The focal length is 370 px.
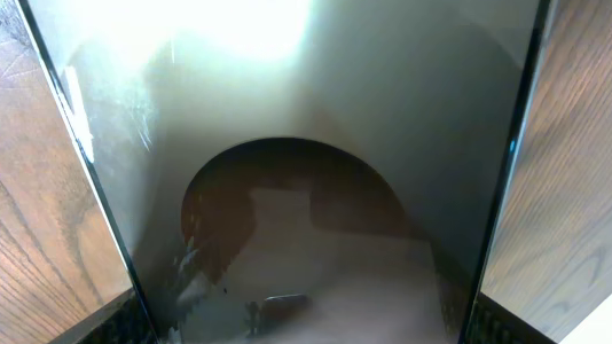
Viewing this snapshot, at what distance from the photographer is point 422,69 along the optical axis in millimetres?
184

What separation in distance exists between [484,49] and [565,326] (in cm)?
61.1

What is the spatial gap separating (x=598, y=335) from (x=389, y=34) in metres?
0.670

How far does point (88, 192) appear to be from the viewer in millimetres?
216

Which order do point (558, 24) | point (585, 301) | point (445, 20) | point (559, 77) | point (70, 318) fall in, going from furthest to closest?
1. point (585, 301)
2. point (70, 318)
3. point (559, 77)
4. point (558, 24)
5. point (445, 20)

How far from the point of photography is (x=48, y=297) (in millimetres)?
273

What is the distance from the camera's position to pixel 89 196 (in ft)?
0.717

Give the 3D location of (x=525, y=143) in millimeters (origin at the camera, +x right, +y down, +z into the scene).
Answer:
(157, -20, 262)

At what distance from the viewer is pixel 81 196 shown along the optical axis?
218 mm

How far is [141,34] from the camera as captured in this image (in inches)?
6.15

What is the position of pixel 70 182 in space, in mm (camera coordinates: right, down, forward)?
(-132, 6, 210)

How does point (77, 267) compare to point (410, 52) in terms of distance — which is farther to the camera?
point (77, 267)

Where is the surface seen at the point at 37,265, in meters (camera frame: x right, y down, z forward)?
(-0.179, 0.062, 0.249)

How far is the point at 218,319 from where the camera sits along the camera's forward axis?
0.272 feet

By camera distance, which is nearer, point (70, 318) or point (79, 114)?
point (79, 114)

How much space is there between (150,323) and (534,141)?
273 millimetres

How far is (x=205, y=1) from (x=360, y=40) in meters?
0.068

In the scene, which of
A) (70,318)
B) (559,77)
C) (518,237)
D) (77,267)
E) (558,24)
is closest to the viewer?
(558,24)

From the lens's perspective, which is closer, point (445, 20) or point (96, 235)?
point (445, 20)

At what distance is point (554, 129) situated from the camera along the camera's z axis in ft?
0.845

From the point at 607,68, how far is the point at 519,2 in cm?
9.5

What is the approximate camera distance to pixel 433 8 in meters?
0.172

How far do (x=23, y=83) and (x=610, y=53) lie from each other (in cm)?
31.7
